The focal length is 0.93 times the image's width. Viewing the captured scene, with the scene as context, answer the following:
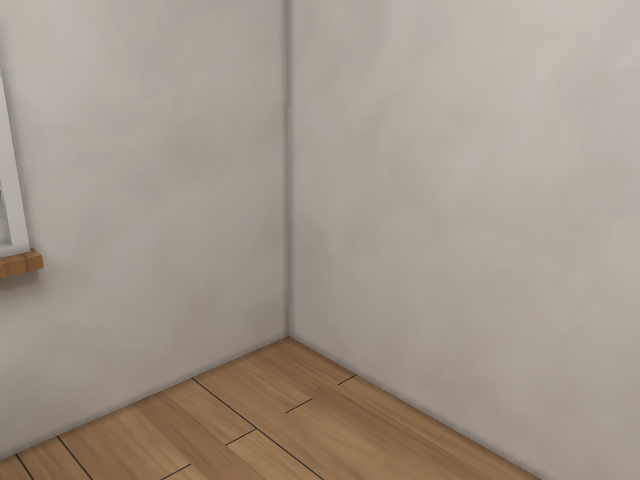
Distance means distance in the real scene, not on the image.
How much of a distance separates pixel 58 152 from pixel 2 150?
0.161 m

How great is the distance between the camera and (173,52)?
1.937m

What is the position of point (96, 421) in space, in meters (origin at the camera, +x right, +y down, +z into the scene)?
(-0.778, 0.632, 2.081)

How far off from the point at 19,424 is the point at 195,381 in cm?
63.1

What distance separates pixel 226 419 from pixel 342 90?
4.012ft

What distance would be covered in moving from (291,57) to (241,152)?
0.404m

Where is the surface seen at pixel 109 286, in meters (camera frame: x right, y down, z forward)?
(-0.703, 0.155, 1.997)

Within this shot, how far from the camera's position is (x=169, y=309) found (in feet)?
7.179

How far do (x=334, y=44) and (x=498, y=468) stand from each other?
1.499m

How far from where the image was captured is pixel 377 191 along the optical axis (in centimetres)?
207.5

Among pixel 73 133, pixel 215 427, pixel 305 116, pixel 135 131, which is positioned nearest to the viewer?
pixel 73 133

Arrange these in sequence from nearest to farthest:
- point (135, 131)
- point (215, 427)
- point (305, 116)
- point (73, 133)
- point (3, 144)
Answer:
point (3, 144), point (73, 133), point (135, 131), point (215, 427), point (305, 116)

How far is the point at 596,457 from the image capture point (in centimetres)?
169.1

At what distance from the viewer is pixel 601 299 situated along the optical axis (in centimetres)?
157.6

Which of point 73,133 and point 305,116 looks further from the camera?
point 305,116

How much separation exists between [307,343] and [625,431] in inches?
51.41

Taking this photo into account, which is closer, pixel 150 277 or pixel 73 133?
pixel 73 133

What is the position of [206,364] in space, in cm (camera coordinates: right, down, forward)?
(-45.2, 49.5, 237.9)

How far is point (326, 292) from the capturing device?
7.885 ft

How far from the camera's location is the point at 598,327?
5.249ft

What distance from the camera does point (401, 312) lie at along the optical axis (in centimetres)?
212.3

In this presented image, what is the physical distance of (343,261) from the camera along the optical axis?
90.02 inches

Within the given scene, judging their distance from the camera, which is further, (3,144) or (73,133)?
(73,133)
